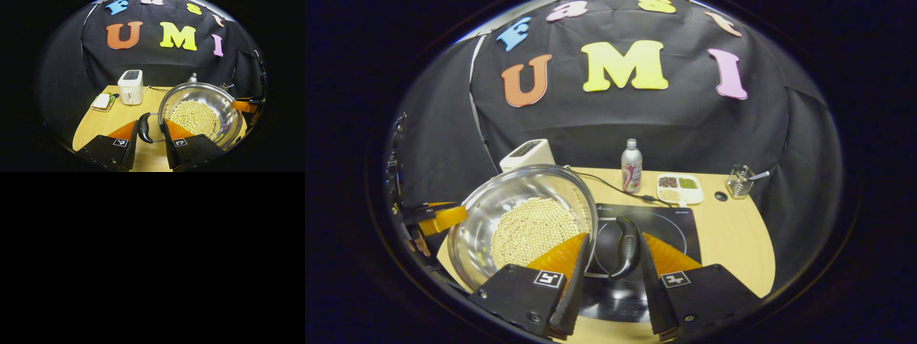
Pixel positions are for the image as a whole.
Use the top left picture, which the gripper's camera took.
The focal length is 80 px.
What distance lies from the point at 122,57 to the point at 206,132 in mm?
691

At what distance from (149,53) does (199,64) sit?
480mm

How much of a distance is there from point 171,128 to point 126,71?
47.9 cm

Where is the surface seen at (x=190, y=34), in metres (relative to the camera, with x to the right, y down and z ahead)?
(0.340, -0.528, 0.502)

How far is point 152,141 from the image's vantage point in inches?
3.76

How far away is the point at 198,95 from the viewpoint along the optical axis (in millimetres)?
229

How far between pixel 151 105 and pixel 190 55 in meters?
0.581

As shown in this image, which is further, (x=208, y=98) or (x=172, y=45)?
(x=172, y=45)

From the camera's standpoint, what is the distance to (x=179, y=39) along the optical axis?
53.5 cm

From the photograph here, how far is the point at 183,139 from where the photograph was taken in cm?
6.7

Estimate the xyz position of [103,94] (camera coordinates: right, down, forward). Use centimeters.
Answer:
(-29.9, 5.8, 41.5)

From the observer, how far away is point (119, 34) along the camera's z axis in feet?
1.479

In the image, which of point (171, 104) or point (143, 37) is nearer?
point (171, 104)

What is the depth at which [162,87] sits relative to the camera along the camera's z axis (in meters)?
0.601

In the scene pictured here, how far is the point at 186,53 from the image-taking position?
59.1cm

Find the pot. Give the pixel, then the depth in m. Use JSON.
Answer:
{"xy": [200, 112], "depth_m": 0.202}

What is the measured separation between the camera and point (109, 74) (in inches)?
23.73

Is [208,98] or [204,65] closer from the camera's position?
[208,98]
